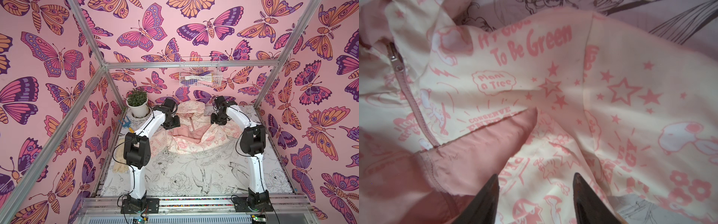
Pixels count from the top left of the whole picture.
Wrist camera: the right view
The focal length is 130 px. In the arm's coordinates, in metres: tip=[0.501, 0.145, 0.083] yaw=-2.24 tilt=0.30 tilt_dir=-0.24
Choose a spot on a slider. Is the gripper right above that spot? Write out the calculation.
Slider: at (397, 64)
Going straight down, the gripper lands at: (540, 157)
Error right in the image ≈ -0.184 m
Error up in the image ≈ 0.091 m
Image right, in the arm's axes = (cos(yaw), sin(yaw)) = (cos(-2.24), sin(-2.24)) = (-0.620, -0.784)
Image up, in the arm's axes = (-sin(yaw), cos(yaw)) = (0.784, -0.620)
Move = error right × image right + error up × image up = -0.184 × (-0.620, -0.784) + 0.091 × (0.784, -0.620) = (0.185, 0.088) m
New position = tip + move = (0.501, 0.145) + (0.185, 0.088) = (0.686, 0.233) m
Length of the move = √(0.185² + 0.088²) = 0.205 m
Lined up (within 0.02 m)? 0.205 ≥ 0.02, so no
